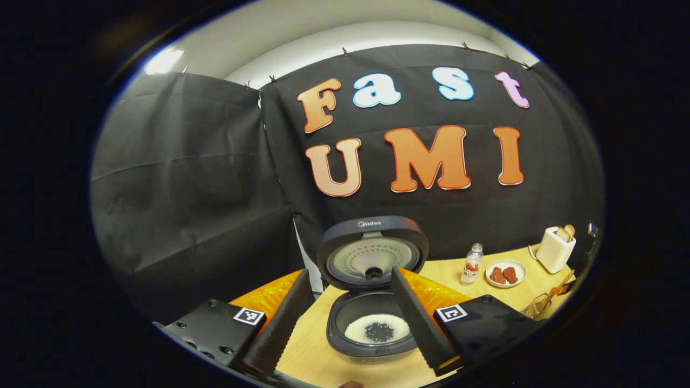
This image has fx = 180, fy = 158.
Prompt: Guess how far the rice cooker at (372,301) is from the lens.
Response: About 409 millimeters from the camera.

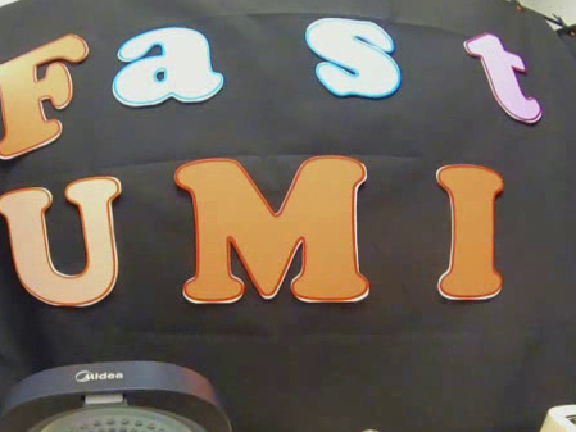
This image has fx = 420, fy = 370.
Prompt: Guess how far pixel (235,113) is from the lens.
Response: About 829 millimeters from the camera.

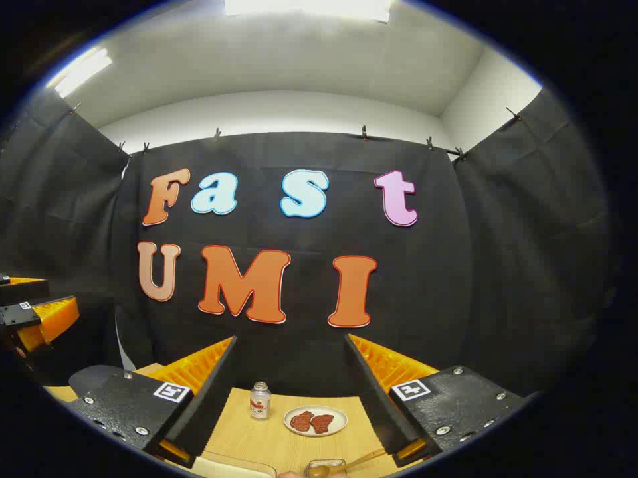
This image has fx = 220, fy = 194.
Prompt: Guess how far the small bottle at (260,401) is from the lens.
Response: About 427 millimeters from the camera.

